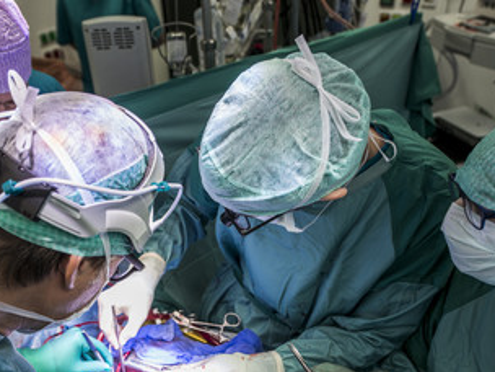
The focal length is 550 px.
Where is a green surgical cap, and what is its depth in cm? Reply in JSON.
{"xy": [85, 149], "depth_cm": 53.4}
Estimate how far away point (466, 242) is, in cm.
70.9
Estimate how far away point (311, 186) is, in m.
0.711
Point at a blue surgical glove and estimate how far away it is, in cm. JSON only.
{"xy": [67, 356], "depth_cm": 84.4}
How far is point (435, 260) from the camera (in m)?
0.844
